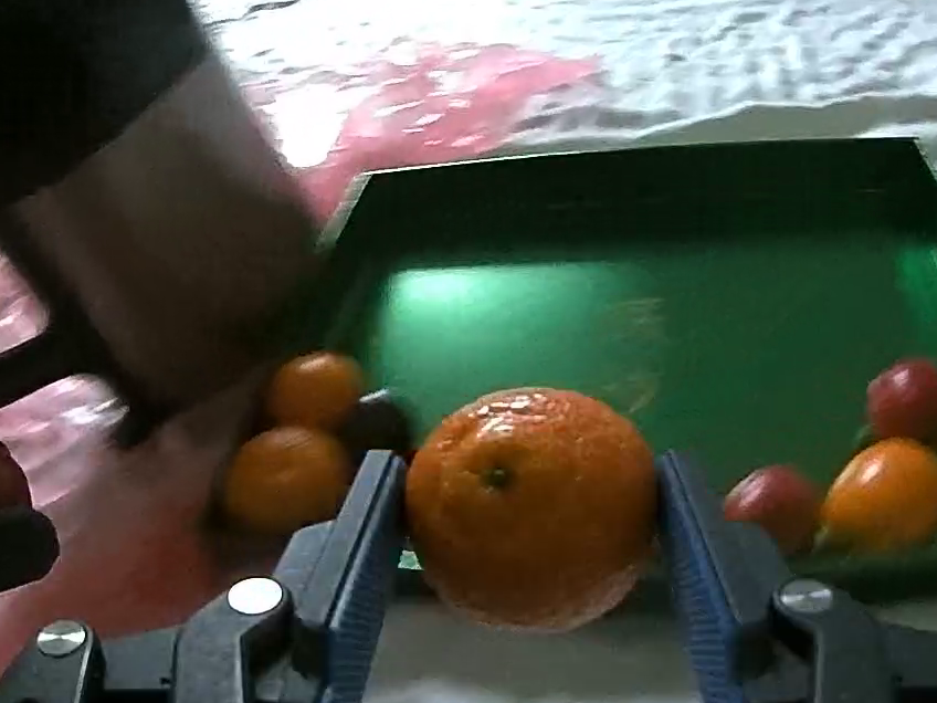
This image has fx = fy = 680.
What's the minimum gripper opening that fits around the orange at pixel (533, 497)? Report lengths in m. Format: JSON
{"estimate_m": 0.041}
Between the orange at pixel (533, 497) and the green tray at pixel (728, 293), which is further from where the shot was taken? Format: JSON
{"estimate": "green tray"}
